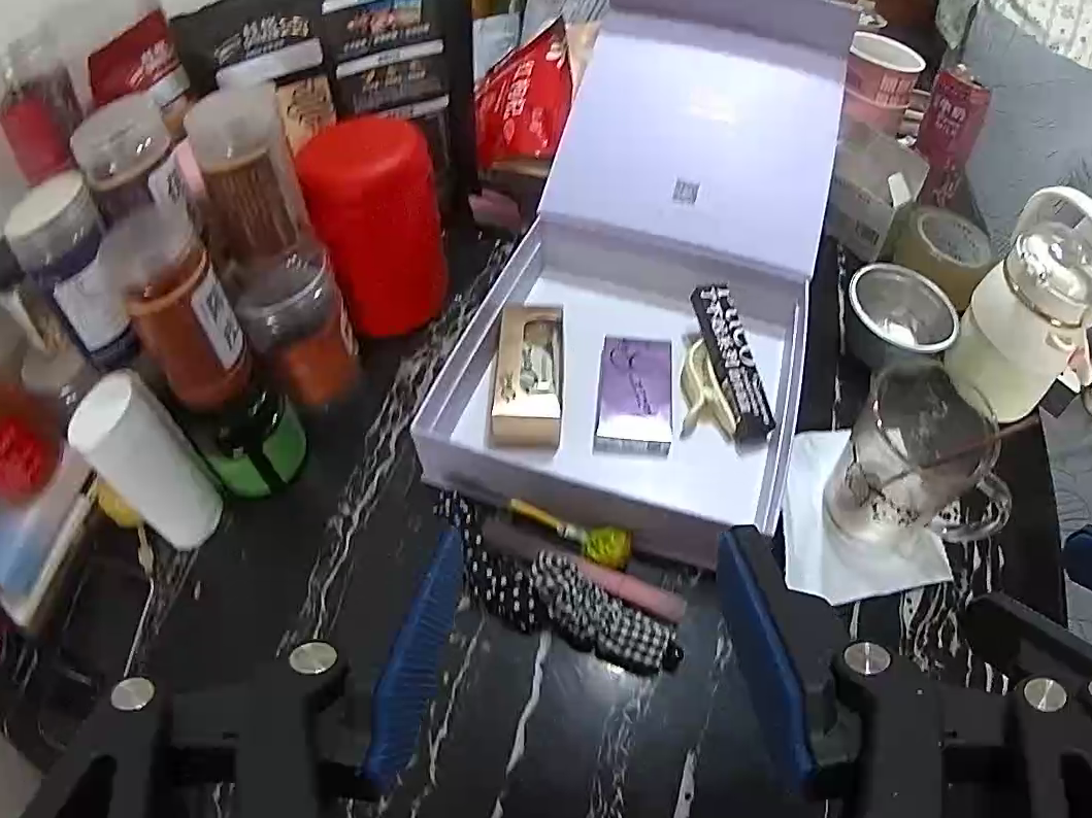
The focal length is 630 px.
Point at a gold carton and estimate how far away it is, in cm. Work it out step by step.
Position in the image: (527, 376)
Edges: (494, 375), (561, 379)
Size in pixels = sqrt((561 - 494)^2 + (379 - 375)^2) = 67 px
Physical size ≈ 4.4 cm
Distance from the camera = focal length * physical size / size in pixels = 630 * 4.4 / 67 = 41.4 cm
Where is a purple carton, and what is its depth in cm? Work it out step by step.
Position in the image: (635, 394)
Edges: (598, 393), (672, 399)
Size in pixels = sqrt((672 - 598)^2 + (399 - 393)^2) = 74 px
Physical size ≈ 5.1 cm
Distance from the camera = focal length * physical size / size in pixels = 630 * 5.1 / 74 = 43.4 cm
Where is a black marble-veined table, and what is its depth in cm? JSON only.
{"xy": [587, 809], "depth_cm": 28.1}
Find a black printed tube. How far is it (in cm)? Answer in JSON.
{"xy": [733, 363], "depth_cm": 43.6}
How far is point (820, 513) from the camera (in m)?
0.40
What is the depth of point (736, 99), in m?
0.48
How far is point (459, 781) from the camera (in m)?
0.29
